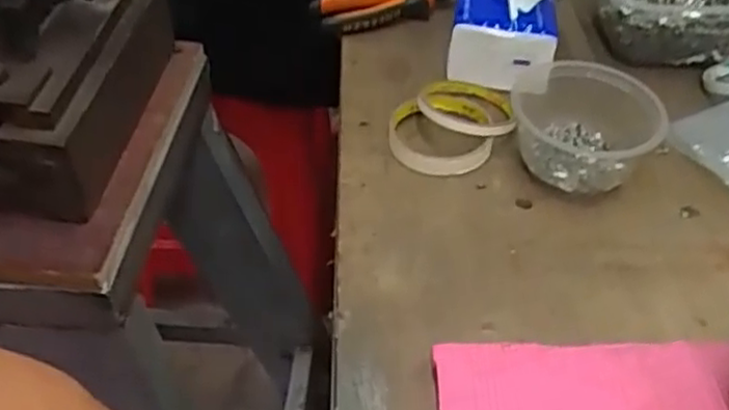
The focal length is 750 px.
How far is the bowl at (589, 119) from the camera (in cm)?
59.4
